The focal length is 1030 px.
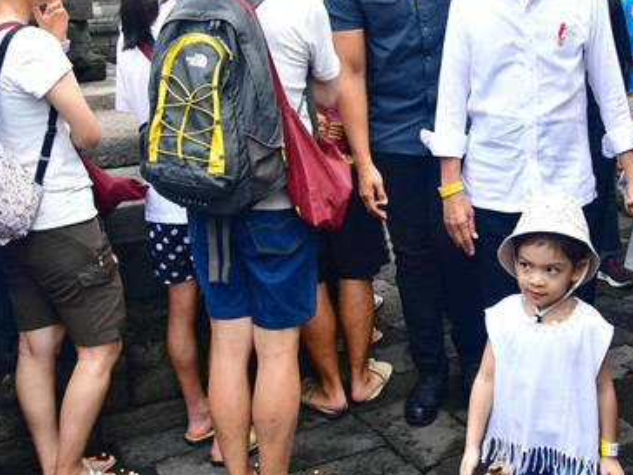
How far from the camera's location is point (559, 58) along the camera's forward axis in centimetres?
363

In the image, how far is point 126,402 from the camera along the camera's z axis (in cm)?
434

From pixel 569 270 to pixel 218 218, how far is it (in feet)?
3.63

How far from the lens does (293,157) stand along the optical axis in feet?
10.8

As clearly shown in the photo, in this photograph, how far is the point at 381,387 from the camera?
452 centimetres

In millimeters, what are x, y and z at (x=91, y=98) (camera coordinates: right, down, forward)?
(-1298, -803, 5945)

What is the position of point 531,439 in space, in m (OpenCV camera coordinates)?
(0.60, 0.57, 2.90)

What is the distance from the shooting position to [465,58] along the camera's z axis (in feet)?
12.3

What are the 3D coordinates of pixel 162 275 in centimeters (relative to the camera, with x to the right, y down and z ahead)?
(-61, 15, 409)

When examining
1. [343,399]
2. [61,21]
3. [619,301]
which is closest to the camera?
[61,21]

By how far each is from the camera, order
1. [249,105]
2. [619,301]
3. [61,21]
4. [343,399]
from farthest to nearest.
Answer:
[619,301] → [343,399] → [61,21] → [249,105]

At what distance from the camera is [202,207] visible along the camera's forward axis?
3146mm

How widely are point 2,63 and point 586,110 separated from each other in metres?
2.15

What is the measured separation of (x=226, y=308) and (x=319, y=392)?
114 centimetres

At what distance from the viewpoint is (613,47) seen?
3.69m

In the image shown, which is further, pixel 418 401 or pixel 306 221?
pixel 418 401

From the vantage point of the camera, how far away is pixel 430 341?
14.2 feet

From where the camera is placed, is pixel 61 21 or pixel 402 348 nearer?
pixel 61 21

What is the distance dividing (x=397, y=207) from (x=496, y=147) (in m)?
0.62

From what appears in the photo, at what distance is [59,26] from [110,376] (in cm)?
134

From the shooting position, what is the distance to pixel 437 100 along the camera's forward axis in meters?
3.99

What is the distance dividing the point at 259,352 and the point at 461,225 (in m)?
0.91

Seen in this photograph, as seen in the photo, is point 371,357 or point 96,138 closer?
point 96,138
